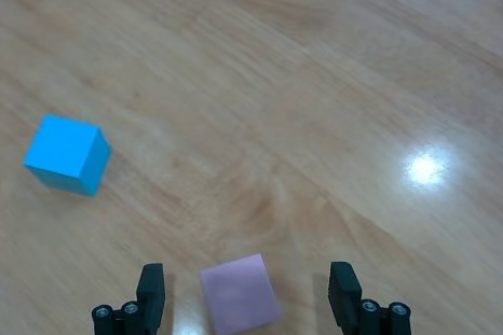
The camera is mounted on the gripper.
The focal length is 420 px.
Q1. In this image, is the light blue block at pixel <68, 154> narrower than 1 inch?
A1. No.

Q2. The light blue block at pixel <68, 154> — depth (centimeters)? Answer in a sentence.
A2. The z-distance from the camera to the light blue block at pixel <68, 154> is 21.3 centimeters.

